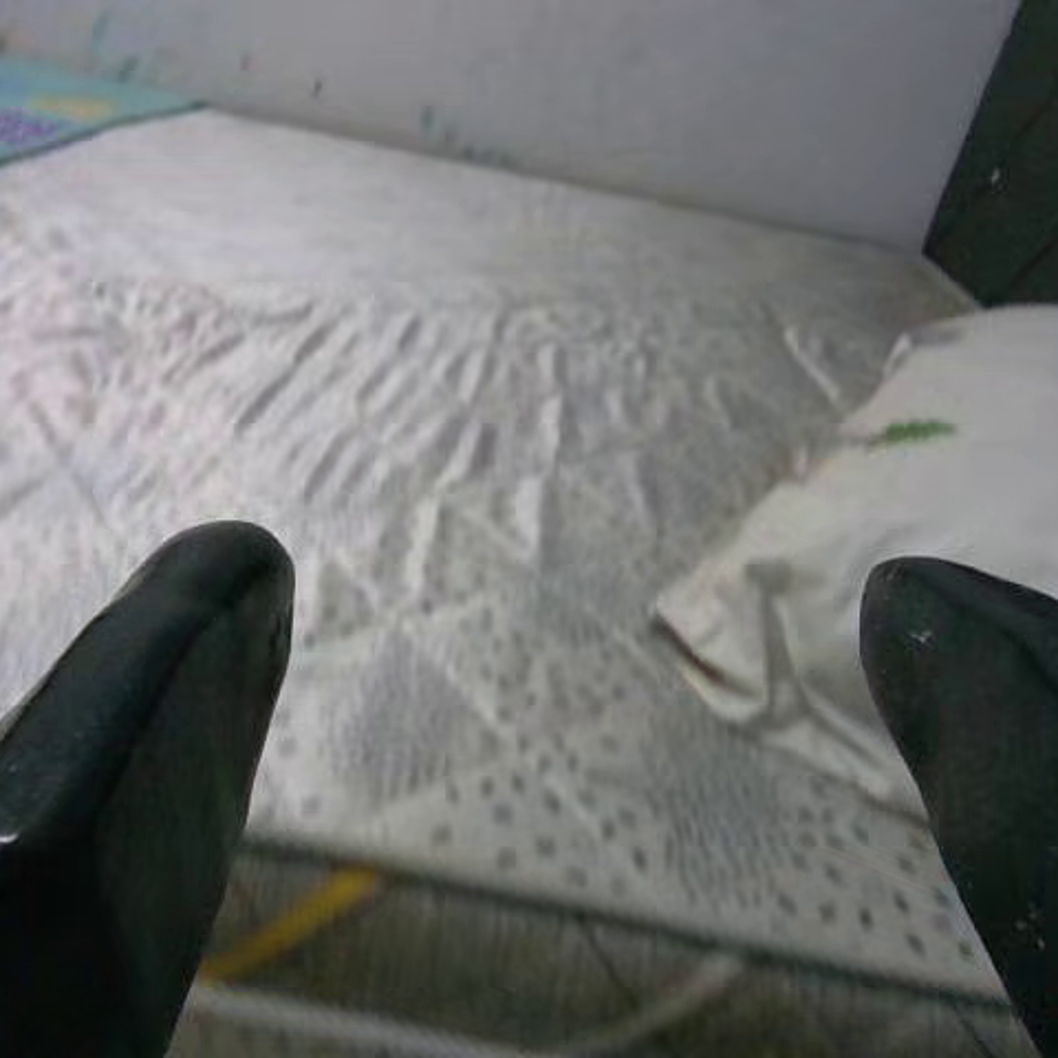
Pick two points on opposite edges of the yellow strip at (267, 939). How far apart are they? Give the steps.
Real size ≈ 8.1 cm
Edges: (203, 982), (376, 869)
Apparent size = √((376 - 203)² + (982 - 869)²) = 207 px
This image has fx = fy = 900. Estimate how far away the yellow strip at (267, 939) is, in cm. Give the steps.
Depth = focal length × real size / apparent size = 900 × 8.1 / 207 = 35.2 cm
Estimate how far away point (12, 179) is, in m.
0.964
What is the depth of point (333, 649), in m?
0.434
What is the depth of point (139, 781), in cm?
6.3
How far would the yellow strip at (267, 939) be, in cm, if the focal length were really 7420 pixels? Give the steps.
Depth = focal length × real size / apparent size = 7420 × 8.1 / 207 = 290.3 cm
